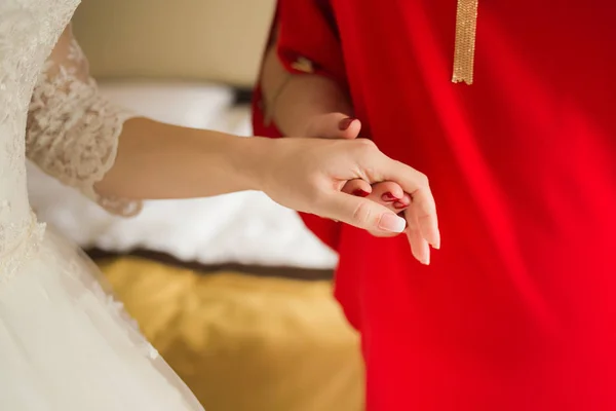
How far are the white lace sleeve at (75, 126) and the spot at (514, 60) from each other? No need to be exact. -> 40cm
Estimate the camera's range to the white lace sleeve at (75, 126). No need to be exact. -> 90cm
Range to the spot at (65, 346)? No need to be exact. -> 80cm
